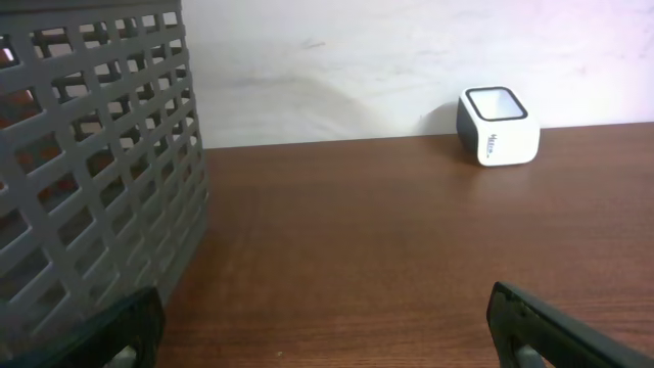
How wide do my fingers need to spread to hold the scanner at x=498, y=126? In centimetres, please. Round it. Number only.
12
